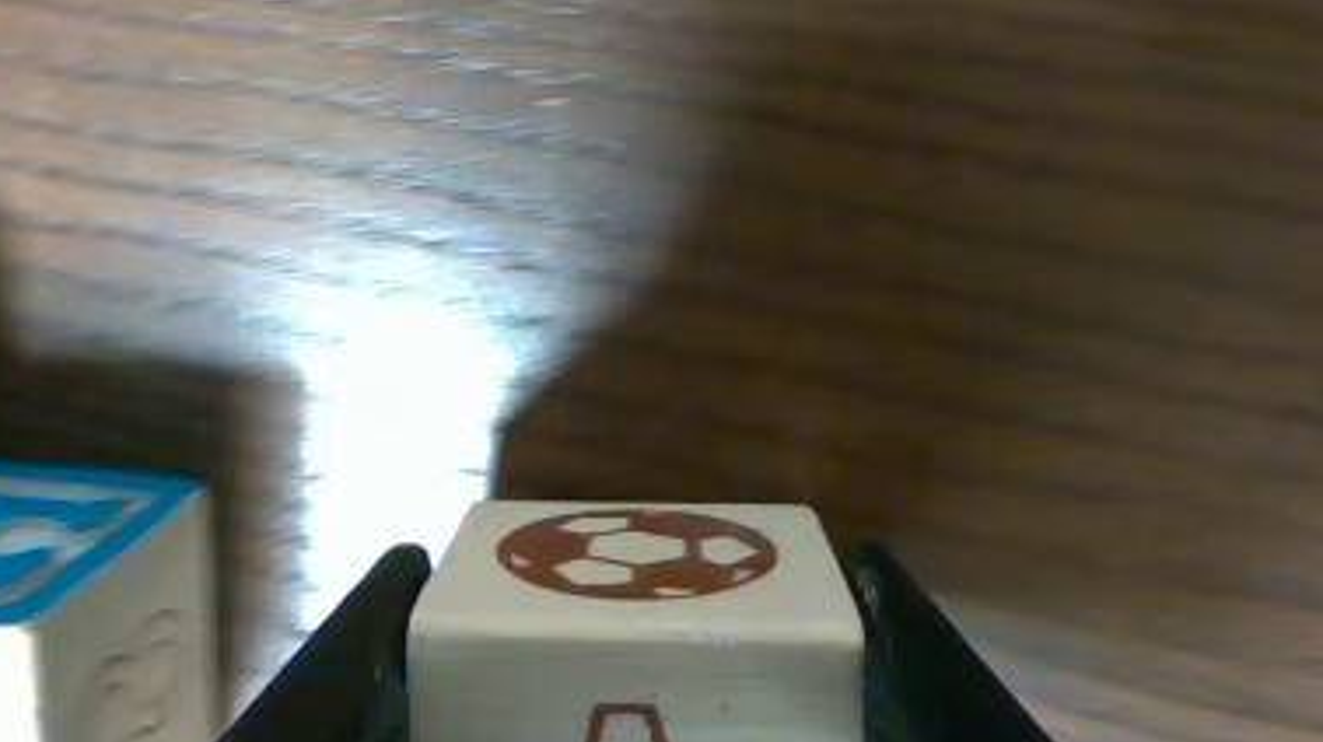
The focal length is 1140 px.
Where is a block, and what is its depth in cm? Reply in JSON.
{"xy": [638, 645], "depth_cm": 7.5}
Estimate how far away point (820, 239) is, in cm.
9.9
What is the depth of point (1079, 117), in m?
0.095
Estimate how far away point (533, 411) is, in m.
0.106
